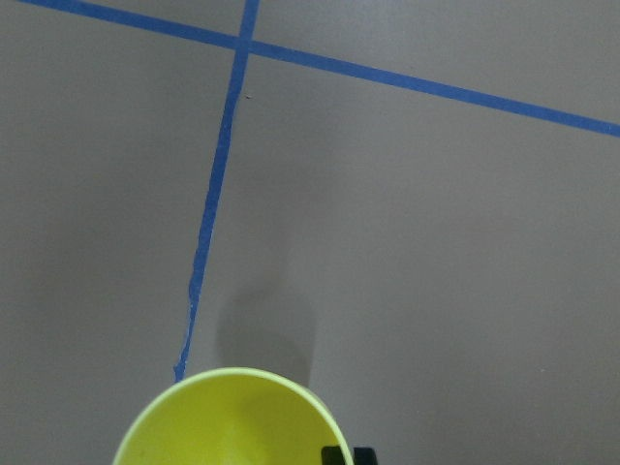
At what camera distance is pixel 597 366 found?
39.5 cm

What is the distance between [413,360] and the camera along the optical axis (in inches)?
14.77

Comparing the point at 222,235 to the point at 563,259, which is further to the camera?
the point at 563,259

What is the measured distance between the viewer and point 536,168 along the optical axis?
0.374 m

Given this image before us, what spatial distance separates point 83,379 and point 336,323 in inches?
7.98

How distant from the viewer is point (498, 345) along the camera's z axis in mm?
383

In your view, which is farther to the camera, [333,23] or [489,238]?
[489,238]

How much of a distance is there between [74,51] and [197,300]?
0.207 metres

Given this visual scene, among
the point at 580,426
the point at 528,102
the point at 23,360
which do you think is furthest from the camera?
the point at 580,426

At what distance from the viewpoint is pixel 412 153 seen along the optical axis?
14.24 inches

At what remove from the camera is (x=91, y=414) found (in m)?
0.350

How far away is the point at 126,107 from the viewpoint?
1.102 ft

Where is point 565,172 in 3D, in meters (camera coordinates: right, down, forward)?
(0.216, -0.049, 0.377)

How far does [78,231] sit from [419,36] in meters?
0.305

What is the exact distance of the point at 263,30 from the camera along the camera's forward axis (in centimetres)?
34.2

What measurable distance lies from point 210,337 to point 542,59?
352 millimetres

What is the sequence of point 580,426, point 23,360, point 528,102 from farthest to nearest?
point 580,426 → point 528,102 → point 23,360

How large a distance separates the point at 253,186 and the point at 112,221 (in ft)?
0.361

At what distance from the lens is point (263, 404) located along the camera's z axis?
0.213m

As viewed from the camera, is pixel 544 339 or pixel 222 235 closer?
pixel 222 235

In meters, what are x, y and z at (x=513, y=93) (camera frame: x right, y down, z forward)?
(0.167, -0.113, 0.367)

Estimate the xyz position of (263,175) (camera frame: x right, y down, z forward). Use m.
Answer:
(-0.036, -0.043, 0.350)

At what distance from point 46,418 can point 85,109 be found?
0.788 ft
